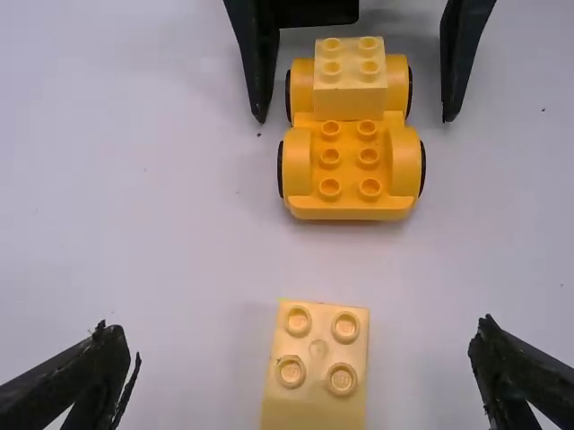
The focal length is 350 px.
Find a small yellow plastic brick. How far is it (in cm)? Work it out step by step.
Location: (316, 390)
Edges: (269, 365), (366, 368)
Apparent size = √((366 − 269)² + (368 − 365)²) = 97 px
Real size ≈ 3.1 cm
Depth = focal length × real size ÷ apparent size = 350 × 3.1 ÷ 97 = 11.2 cm
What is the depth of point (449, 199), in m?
0.163
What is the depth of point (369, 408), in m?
0.124
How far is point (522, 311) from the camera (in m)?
0.135
